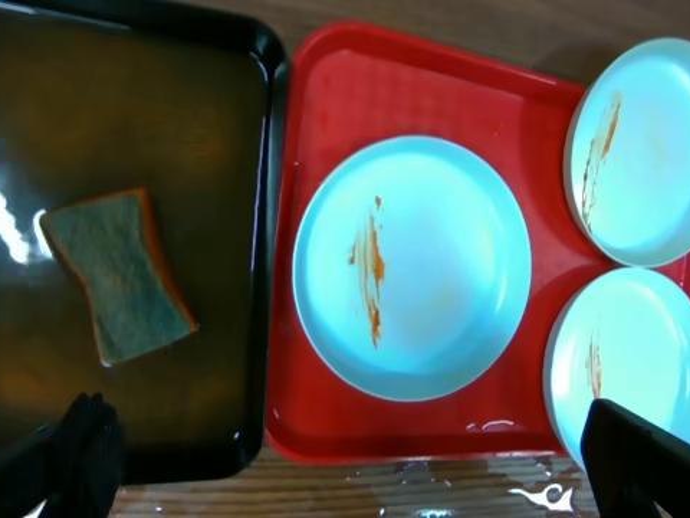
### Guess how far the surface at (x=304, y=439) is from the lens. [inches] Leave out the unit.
12.7

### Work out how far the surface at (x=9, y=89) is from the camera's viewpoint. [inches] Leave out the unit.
10.3

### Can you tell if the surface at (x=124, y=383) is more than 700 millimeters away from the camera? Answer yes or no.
no

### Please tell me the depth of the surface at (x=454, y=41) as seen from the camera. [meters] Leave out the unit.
0.352

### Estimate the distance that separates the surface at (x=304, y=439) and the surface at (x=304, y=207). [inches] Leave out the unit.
6.3

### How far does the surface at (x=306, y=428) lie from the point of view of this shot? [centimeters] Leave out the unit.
32.4

